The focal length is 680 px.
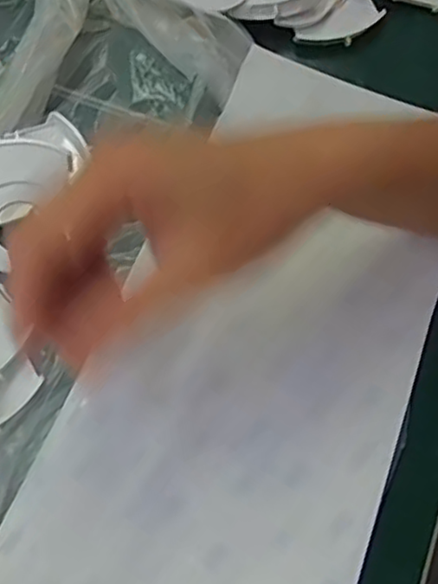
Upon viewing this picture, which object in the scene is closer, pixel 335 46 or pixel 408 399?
pixel 408 399

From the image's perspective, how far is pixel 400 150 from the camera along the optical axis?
0.278 meters

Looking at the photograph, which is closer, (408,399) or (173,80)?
(408,399)

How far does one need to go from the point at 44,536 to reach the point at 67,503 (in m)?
0.017

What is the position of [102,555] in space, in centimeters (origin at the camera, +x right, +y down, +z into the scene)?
(-5.2, 11.5, 30.7)

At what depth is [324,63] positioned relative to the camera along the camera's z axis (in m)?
0.432

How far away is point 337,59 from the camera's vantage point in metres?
0.430

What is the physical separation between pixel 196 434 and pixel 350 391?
7.8 centimetres

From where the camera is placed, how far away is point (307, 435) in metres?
0.330

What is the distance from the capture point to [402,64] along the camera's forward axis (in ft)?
1.413

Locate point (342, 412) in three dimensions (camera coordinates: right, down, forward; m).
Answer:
(0.059, 0.057, 0.336)

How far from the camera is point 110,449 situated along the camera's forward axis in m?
0.323

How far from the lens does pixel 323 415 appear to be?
33.5cm

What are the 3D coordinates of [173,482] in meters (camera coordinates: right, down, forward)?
(-0.021, 0.086, 0.319)

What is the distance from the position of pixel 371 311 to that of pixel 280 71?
150 millimetres

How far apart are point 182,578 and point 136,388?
86 mm

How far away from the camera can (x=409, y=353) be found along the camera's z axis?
1.148ft

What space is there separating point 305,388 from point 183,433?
63mm

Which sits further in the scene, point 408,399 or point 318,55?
point 318,55

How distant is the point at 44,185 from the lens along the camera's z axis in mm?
373

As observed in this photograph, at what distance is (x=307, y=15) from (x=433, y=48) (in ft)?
0.275
